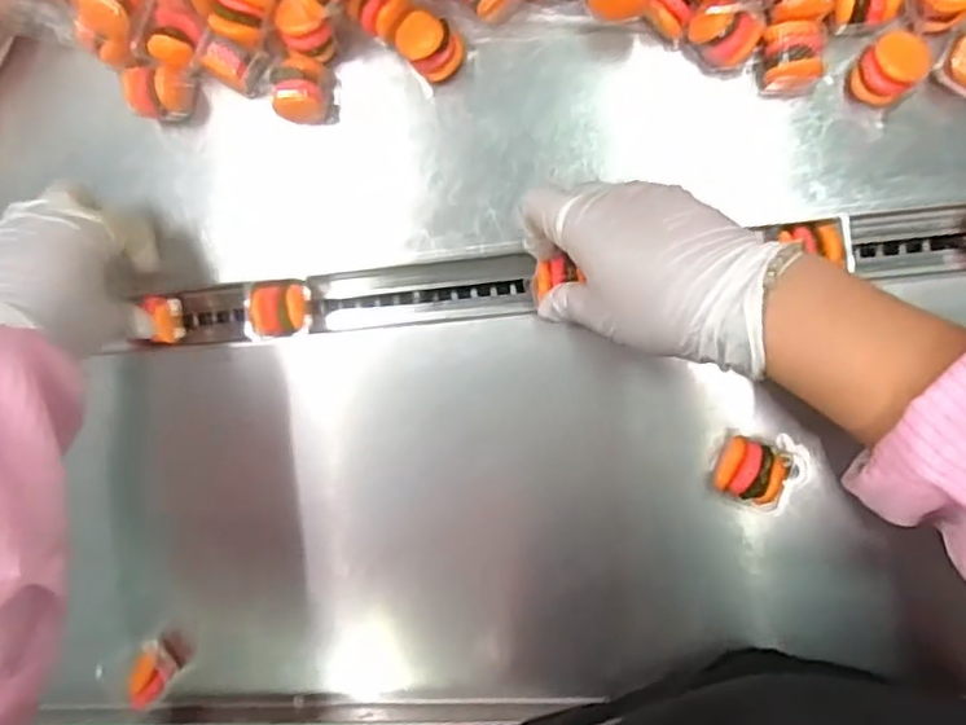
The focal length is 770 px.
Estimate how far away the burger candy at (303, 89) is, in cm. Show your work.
Opposite edges: (303, 55), (303, 124)
True span ≈ 4.0 cm
Span in the image = 124 − 55 = 69 px
Depth = focal length × true span / span in the image = 770 × 4.0 / 69 = 44.6 cm
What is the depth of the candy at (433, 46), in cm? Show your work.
Opposite edges: (403, 17), (458, 71)
True span ≈ 4.2 cm
Span in the image = √((458 − 403)² + (71 − 17)²) = 77 px
Depth = focal length × true span / span in the image = 770 × 4.2 / 77 = 42.0 cm
